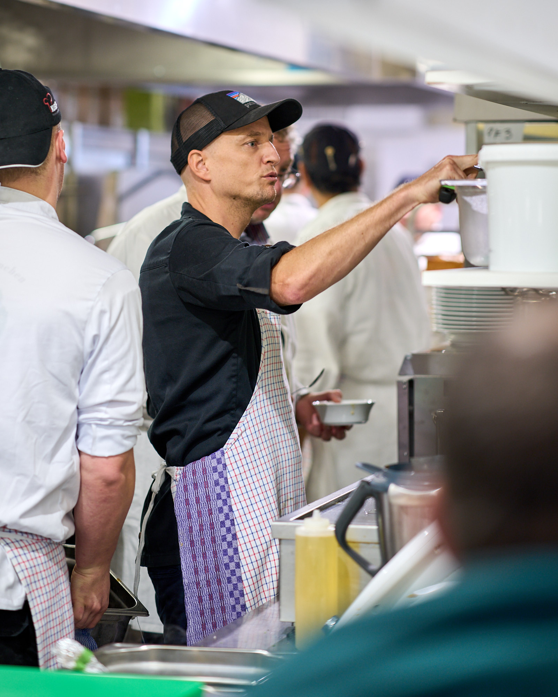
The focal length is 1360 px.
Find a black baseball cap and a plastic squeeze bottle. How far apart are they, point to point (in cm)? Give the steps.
Black baseball cap: pixel (223, 120), depth ~ 304.4 cm
Plastic squeeze bottle: pixel (314, 578), depth ~ 232.7 cm
Difference across the image ~ 92.5 cm
Depth difference = 304.4 - 232.7 = 71.7 cm
Total distance = sqrt(difference across the image**2 + depth difference**2) = sqrt(92.5**2 + 71.7**2) = 117.0 cm
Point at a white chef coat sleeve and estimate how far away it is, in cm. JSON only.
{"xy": [111, 370], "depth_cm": 266.2}
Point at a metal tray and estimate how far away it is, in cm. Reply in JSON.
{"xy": [191, 662], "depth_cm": 226.4}
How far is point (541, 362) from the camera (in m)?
1.611
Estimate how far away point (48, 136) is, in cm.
270.9
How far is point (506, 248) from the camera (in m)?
2.318
